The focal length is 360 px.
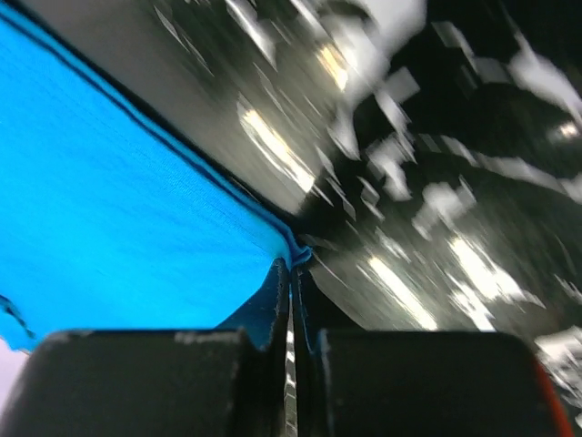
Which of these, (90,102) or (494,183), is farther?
(90,102)

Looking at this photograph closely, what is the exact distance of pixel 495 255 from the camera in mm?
110

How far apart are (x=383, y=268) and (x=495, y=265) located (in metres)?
0.037

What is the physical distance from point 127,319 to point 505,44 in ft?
0.960

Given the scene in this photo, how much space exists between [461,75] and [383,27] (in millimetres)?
20

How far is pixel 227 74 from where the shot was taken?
0.099 meters

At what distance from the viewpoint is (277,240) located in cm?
14.0

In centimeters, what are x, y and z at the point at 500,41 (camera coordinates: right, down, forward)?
(4.2, -3.7, 7.1)

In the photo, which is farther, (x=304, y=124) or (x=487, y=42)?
(x=304, y=124)

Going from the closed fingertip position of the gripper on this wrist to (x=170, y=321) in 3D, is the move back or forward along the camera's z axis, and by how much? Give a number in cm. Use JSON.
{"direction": "forward", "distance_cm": 10.0}

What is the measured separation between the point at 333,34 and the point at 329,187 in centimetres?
4.6

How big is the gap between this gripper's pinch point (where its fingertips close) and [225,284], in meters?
0.050

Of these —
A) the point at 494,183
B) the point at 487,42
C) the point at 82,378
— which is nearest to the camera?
the point at 82,378

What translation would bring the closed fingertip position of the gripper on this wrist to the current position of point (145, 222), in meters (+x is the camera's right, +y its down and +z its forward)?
(-0.069, -0.019, 0.020)

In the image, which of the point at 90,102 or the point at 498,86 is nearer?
the point at 498,86

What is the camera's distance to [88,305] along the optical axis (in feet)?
0.946

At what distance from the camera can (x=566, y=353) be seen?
131mm

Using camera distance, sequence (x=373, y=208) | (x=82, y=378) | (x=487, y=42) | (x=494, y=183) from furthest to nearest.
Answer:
(x=373, y=208) > (x=494, y=183) > (x=487, y=42) > (x=82, y=378)

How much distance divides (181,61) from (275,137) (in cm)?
3.4

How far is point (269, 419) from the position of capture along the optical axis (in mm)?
65

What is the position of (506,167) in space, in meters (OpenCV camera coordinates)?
(0.054, -0.014, 0.090)

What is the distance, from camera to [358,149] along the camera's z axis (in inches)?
3.97

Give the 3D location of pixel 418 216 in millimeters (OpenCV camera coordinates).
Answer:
(38, -2, 110)

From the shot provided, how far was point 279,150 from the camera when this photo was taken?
0.111 metres

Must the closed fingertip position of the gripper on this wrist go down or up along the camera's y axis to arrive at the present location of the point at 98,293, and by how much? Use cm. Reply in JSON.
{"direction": "down", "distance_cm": 3.3}

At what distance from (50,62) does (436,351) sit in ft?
0.471

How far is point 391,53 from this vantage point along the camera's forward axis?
8.0 centimetres
